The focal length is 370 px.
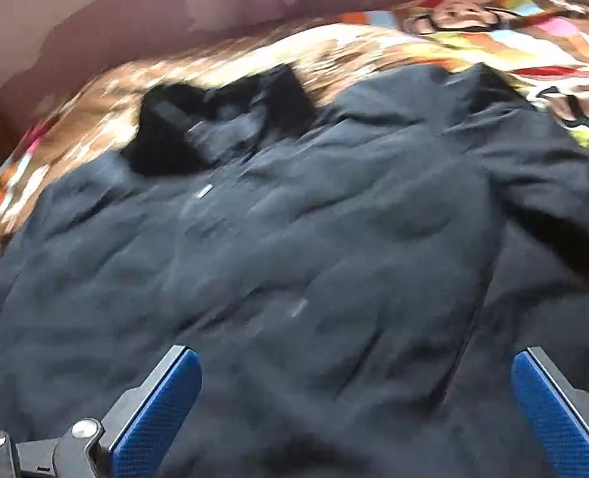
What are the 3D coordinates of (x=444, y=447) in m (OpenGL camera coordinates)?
(0.068, -0.101, -0.149)

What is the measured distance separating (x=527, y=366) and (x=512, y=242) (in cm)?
13.8

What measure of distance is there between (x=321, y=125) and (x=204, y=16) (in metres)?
0.935

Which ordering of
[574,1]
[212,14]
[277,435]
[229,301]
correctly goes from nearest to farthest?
[277,435] < [229,301] < [574,1] < [212,14]

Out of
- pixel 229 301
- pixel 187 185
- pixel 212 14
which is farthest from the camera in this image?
pixel 212 14

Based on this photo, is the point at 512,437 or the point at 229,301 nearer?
the point at 512,437

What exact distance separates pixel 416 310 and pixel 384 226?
0.218 ft

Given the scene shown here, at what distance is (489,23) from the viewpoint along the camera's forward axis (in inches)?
30.31

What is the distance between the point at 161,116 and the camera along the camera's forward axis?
0.415 meters

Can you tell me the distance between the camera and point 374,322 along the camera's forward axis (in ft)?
0.677

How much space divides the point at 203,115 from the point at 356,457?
428mm

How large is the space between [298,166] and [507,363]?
0.239m

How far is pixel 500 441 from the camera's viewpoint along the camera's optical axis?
0.145 m

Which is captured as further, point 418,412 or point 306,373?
point 306,373

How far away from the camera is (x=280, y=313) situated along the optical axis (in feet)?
0.770

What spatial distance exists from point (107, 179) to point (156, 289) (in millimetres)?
191

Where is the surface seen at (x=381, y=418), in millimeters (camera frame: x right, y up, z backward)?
(41, -91, -169)

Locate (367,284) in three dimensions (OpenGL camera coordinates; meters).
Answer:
(0.044, -0.028, -0.224)

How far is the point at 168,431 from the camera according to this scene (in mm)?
91

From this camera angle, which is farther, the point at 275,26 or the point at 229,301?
the point at 275,26

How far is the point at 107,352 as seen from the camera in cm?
25.7

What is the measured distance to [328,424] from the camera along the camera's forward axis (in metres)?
0.173

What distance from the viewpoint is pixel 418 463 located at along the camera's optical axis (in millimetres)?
144
